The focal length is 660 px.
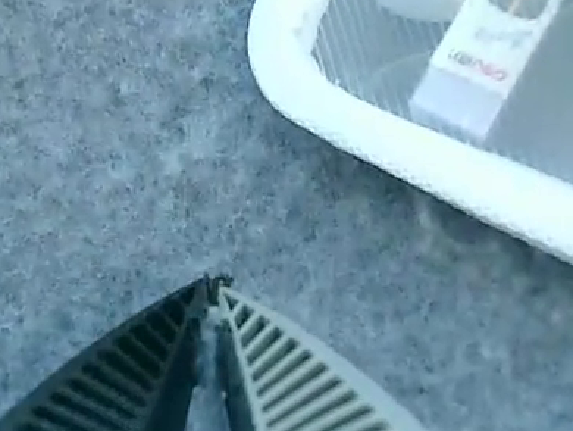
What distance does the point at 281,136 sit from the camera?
14.6 cm

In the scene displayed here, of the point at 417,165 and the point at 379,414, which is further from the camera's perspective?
the point at 417,165

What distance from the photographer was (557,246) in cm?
13.3

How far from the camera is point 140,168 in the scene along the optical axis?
5.94 inches

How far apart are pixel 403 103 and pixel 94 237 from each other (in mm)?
75

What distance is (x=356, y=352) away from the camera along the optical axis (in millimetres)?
138

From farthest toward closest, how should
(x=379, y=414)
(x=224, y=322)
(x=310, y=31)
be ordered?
(x=310, y=31) > (x=224, y=322) > (x=379, y=414)

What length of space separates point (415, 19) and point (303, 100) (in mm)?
29

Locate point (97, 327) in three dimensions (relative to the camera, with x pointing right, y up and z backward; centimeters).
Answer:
(-4.2, -2.5, -14.7)

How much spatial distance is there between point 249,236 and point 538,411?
0.065 m

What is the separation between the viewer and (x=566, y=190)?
0.135 m

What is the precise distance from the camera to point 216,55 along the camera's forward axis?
15.1 centimetres

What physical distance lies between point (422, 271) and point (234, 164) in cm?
4.6

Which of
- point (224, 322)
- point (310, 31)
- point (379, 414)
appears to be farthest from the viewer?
point (310, 31)

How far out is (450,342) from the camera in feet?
0.444

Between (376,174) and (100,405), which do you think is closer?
(100,405)

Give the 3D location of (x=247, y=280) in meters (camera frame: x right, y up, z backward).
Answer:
(-0.008, -0.014, -0.143)

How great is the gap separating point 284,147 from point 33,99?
6.4 centimetres

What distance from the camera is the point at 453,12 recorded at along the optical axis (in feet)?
0.472

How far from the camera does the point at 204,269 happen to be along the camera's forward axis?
14.5cm

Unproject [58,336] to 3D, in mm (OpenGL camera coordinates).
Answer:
(-52, -27, -148)

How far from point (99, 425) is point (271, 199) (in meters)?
0.066

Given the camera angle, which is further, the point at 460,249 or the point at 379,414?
the point at 460,249
